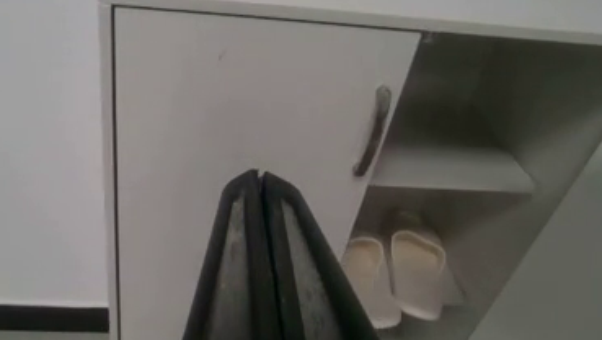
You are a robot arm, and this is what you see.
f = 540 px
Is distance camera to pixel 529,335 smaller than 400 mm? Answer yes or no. no
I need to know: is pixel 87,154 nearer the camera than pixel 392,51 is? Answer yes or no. no
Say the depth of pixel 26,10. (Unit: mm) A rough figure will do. approximately 612 mm
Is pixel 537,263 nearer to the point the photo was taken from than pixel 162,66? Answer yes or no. no
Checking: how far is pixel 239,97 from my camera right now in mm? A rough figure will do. approximately 421 mm
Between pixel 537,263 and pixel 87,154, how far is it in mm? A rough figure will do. approximately 587 mm
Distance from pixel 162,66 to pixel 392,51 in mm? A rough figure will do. approximately 174 mm
